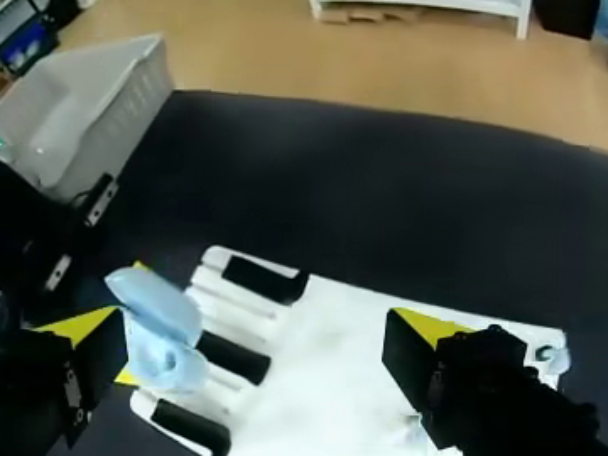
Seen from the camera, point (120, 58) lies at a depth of 40.9 cm.
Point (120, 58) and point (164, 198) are 24.3 cm apart.
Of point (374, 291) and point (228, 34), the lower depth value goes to point (374, 291).
